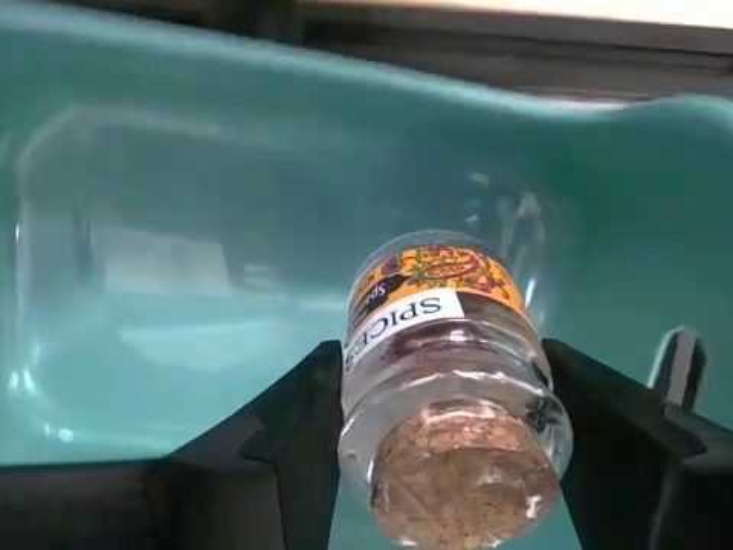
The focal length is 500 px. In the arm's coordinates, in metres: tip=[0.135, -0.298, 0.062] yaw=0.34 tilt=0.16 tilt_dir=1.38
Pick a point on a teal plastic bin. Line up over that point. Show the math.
Teal plastic bin: at (176, 229)
Spot straight below the gripper: (446, 360)
Offset right in the image: about -0.077 m
Offset up in the image: about 0.021 m
Image right, in the arm's axes = (cos(yaw), sin(yaw)) = (cos(0.34), sin(0.34)) = (0.943, 0.333)
Image up, in the arm's axes = (-sin(yaw), cos(yaw)) = (-0.333, 0.943)
Move = offset right * image right + offset up * image up = -0.077 * (0.943, 0.333) + 0.021 * (-0.333, 0.943) = (-0.080, -0.006) m
New position = tip + move = (0.135, -0.298) + (-0.080, -0.006) = (0.055, -0.304) m
Length of the move = sqrt((-0.080)^2 + (-0.006)^2) = 0.080 m
Lined up before moving (within 0.02 m)? 0.080 >= 0.02, so no
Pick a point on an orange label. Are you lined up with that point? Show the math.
Orange label: at (460, 272)
Spot straight below the gripper: (446, 360)
Offset right in the image: about 0.000 m
Offset up in the image: about 0.022 m
Image right, in the arm's axes = (cos(yaw), sin(yaw)) = (cos(0.34), sin(0.34)) = (0.943, 0.333)
Image up, in the arm's axes = (-sin(yaw), cos(yaw)) = (-0.333, 0.943)
Move = offset right * image right + offset up * image up = 0.000 * (0.943, 0.333) + 0.022 * (-0.333, 0.943) = (-0.007, 0.021) m
New position = tip + move = (0.135, -0.298) + (-0.007, 0.021) = (0.128, -0.277) m
Length of the move = sqrt((-0.007)^2 + 0.021^2) = 0.022 m
Lined up (within 0.02 m)? 0.022 >= 0.02, so no
